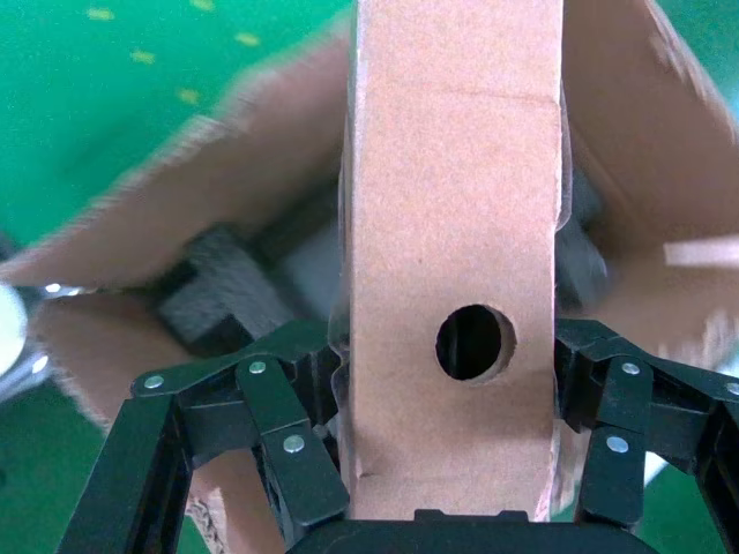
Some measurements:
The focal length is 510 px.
Distance of the spot at pixel [516, 27] from the lens (millimetres)? Format: JSON

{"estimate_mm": 118}

Estimate depth: the box at [456, 231]. (in millimetres) Format: JSON

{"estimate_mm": 117}

how far is the spot at pixel [546, 311] from the spot at pixel [83, 139] in real life
(in millimetres) Format: JSON

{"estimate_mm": 471}

Please tell me whether the spot at pixel [83, 139] or the spot at pixel [465, 196] is farther from the camera. Format: JSON

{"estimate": "spot at pixel [83, 139]"}

Give me the depth of the spot at pixel [546, 311]. (in millimetres) Format: JSON

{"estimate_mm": 119}

I need to know if the spot at pixel [382, 492] is closer than 200 mm to the camera. Format: JSON

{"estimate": true}

I'd like the distance from the camera to the spot at pixel [477, 125]. (in millimetres) Format: JSON

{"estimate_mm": 117}

